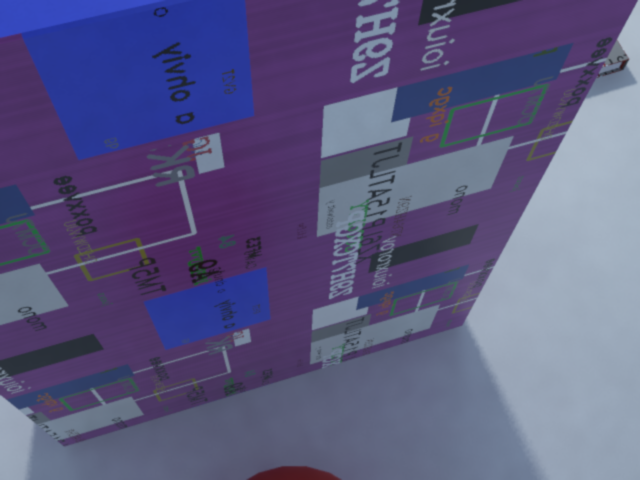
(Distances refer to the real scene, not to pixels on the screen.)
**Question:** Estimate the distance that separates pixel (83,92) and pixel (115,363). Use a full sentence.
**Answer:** The 3D distance between pixel (83,92) and pixel (115,363) comes to 174 mm.

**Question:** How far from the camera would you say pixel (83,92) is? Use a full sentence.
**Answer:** Pixel (83,92) sits 180 mm from the camera.

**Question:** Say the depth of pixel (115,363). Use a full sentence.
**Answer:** The photo places pixel (115,363) at a depth of 331 mm.

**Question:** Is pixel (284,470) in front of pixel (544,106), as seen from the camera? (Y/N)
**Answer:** N

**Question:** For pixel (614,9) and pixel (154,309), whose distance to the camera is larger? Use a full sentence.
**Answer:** In terms of distance to the camera, between pixel (614,9) and pixel (154,309) the larger belongs to pixel (154,309).

